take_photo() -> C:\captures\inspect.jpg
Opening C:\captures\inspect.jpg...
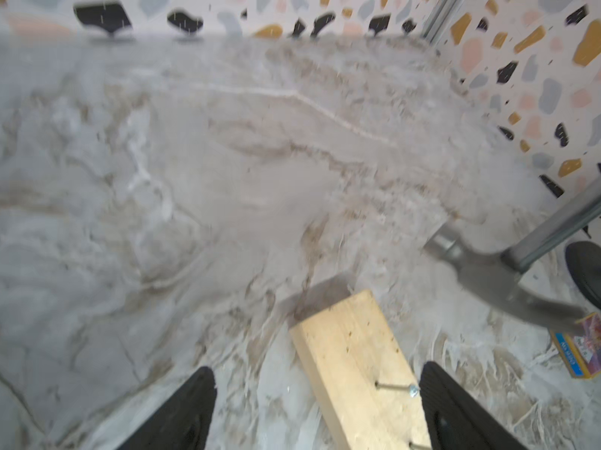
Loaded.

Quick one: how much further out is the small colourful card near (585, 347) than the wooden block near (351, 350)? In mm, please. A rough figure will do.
about 89 mm
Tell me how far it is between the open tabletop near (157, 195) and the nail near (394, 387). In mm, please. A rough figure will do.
about 285 mm
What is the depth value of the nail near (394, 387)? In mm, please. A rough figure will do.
about 205 mm
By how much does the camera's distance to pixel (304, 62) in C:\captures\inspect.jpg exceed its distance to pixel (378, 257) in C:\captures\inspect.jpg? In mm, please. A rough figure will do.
about 130 mm
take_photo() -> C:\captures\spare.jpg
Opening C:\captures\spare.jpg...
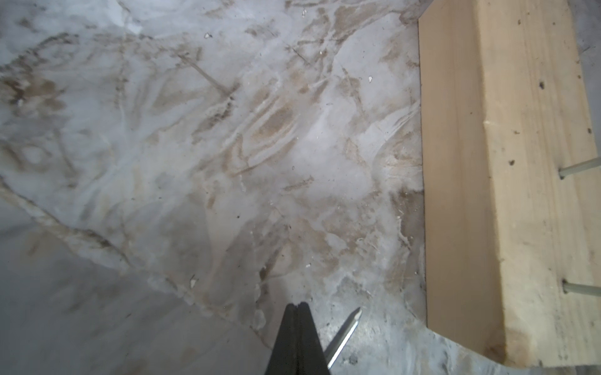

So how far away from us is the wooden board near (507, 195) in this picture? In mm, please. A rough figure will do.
about 99 mm
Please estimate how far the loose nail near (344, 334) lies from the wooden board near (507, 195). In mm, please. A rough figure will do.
about 101 mm
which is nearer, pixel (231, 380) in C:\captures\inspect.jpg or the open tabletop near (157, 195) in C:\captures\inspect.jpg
pixel (231, 380) in C:\captures\inspect.jpg
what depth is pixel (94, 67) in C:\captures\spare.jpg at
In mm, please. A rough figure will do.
about 104 mm
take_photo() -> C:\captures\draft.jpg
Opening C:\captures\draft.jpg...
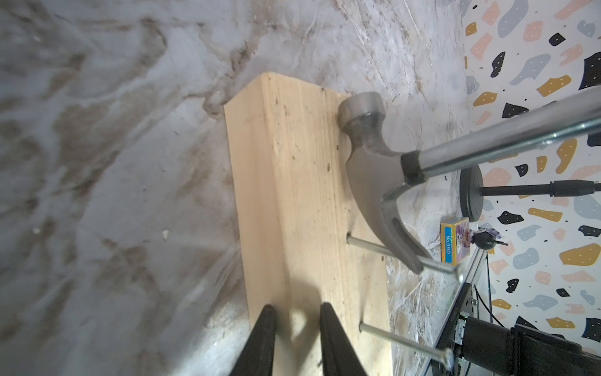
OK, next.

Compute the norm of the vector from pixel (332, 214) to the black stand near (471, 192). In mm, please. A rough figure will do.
about 428 mm
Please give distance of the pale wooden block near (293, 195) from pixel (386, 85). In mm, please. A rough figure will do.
about 197 mm
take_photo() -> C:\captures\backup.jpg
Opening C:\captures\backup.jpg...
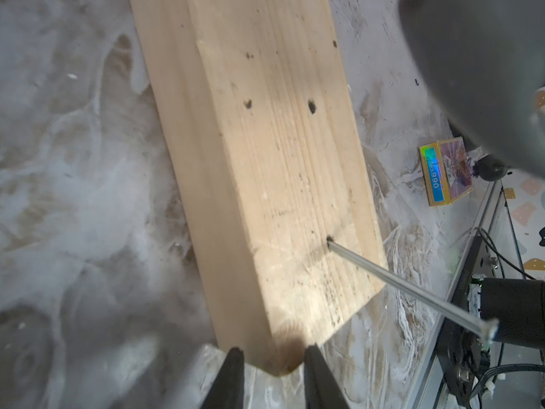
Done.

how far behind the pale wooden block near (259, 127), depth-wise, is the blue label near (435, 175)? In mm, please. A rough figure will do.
about 182 mm
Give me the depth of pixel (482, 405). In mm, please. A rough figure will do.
about 311 mm
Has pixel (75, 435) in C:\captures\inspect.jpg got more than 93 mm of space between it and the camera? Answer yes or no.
yes
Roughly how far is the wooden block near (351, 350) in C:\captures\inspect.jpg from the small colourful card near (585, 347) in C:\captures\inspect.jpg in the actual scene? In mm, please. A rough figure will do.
about 345 mm
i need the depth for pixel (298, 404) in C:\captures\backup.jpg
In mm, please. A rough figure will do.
about 140 mm
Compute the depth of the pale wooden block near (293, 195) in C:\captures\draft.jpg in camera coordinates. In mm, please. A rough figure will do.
about 88 mm
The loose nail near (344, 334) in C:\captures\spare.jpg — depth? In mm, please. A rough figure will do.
about 111 mm
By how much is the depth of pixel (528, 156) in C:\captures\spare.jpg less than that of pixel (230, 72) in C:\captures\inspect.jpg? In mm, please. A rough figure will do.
272 mm
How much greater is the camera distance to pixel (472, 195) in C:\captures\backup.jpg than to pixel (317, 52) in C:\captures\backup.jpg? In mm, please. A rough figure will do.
about 270 mm
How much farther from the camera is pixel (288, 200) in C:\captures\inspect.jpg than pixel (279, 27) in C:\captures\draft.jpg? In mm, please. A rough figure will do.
177 mm
